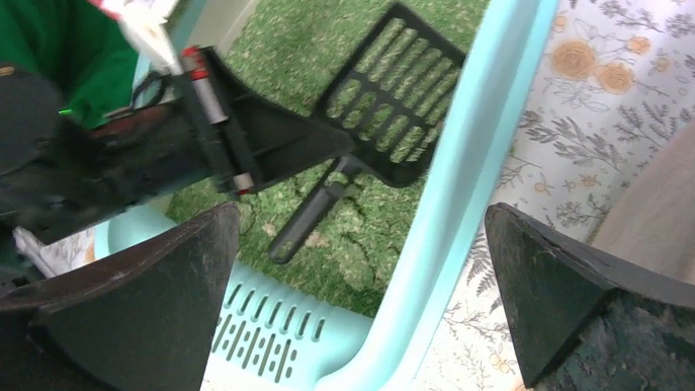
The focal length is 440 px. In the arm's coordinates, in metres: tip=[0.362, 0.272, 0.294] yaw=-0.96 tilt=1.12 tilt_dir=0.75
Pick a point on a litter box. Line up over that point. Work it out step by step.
Litter box: at (308, 345)
Where the gripper would land: (426, 235)
Offset right in the picture ≈ -0.094 m
Offset up in the picture ≈ -0.079 m
Picture right, in the arm's axes = (cos(yaw), sin(yaw)) = (cos(-0.96), sin(-0.96)) = (0.574, -0.819)
Picture up, in the arm's axes = (-sin(yaw), cos(yaw)) = (0.819, 0.574)
Move = offset right · picture right + offset up · picture up = -0.094 · (0.574, -0.819) + (-0.079) · (0.819, 0.574) = (-0.119, 0.032) m
Target = tip + move = (0.362, 0.272) + (-0.119, 0.032) = (0.243, 0.304) m
Distance to move = √((-0.119)² + 0.032²) = 0.123 m
Already lined up (within 0.02 m)? 0.123 ≥ 0.02, so no
